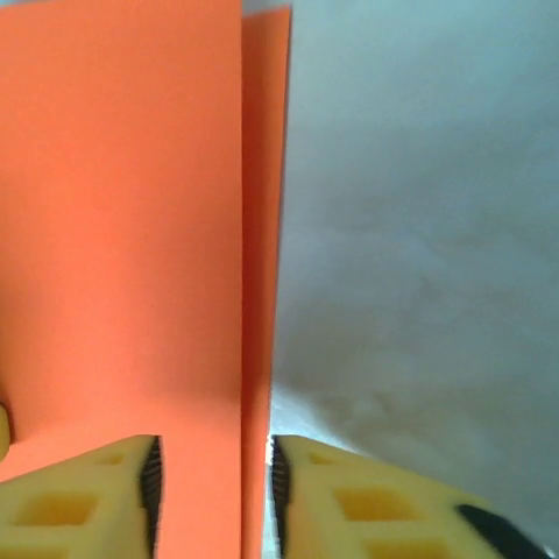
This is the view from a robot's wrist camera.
how far to the orange sheet seen at 93,111 from the fingertips
Roughly is fine. Answer: Roughly 85 mm.
